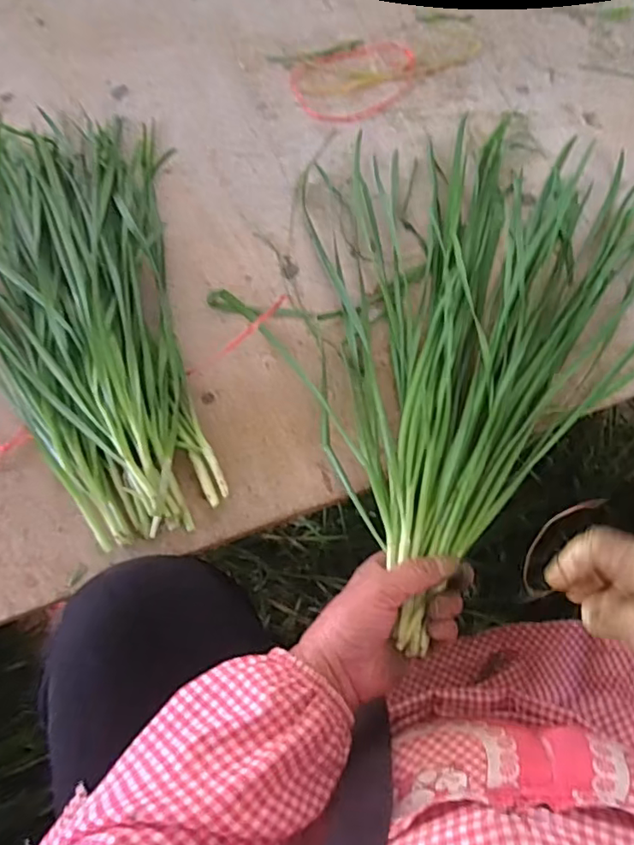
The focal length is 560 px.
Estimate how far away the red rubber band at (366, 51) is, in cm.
62.1
